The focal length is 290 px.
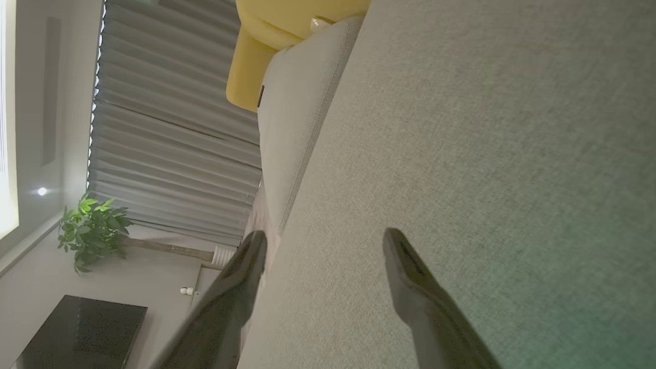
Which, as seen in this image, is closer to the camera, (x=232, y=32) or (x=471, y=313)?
(x=471, y=313)

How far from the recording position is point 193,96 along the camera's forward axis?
355.7cm

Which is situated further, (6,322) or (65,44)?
(65,44)

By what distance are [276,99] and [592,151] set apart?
1165 millimetres

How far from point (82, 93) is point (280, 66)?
3.109 m

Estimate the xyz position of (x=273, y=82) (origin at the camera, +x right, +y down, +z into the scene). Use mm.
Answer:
(-289, -536, 1574)

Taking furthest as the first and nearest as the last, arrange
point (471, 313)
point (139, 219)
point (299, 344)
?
1. point (139, 219)
2. point (299, 344)
3. point (471, 313)

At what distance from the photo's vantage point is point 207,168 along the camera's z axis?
3.880 m

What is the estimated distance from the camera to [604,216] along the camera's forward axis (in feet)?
0.319

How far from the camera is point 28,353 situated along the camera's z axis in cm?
188.4

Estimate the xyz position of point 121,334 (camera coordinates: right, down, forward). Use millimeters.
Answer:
(-1825, 1316, 2330)

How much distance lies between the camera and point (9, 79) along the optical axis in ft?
7.638

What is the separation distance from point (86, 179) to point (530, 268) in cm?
465.7

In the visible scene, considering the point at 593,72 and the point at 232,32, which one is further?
the point at 232,32

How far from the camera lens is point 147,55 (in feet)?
10.817

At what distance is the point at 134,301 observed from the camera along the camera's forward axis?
277.0 cm

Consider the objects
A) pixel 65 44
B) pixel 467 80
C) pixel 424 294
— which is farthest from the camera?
pixel 65 44

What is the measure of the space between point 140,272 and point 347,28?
3.592 metres

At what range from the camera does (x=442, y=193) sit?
0.161 m

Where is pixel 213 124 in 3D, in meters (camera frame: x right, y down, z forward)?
(-1.460, -0.760, 3.714)

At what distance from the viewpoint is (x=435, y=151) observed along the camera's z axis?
0.176 m

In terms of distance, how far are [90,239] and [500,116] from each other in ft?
12.663

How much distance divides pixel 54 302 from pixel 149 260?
1.042 m
